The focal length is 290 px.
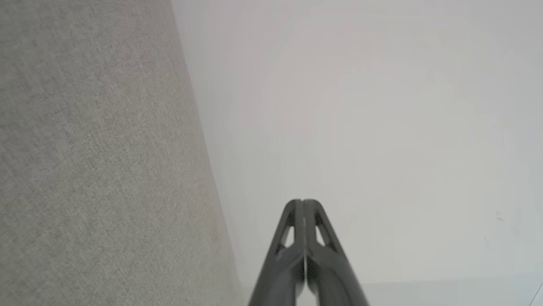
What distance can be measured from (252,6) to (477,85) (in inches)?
15.20

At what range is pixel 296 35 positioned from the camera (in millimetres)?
462

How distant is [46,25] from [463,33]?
0.50 m

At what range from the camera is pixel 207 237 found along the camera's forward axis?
0.38m

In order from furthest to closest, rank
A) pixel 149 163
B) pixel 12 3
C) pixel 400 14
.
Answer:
pixel 400 14 > pixel 149 163 > pixel 12 3

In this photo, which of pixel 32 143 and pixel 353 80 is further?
pixel 353 80

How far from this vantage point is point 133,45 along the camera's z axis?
0.817 ft

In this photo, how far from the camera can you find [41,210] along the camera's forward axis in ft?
0.54

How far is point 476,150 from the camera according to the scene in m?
0.49

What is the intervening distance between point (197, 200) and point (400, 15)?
0.39m

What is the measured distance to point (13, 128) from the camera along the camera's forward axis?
5.94 inches

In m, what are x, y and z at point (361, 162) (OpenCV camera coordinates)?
(0.170, 0.017, 0.541)

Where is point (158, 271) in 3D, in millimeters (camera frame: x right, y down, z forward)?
(-98, 103, 263)

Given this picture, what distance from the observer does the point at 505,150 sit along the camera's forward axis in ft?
1.61

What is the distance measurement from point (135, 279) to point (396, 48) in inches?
17.74

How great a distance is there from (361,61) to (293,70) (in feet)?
0.37

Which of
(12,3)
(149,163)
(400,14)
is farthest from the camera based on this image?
(400,14)

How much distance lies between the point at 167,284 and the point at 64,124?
16.9 cm

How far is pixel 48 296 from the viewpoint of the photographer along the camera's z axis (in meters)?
0.17

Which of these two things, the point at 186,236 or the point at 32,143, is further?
the point at 186,236

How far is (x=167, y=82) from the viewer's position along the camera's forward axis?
30.3 cm

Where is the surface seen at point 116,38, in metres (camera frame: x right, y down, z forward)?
(-0.113, -0.084, 0.228)

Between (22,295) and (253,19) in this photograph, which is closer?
(22,295)
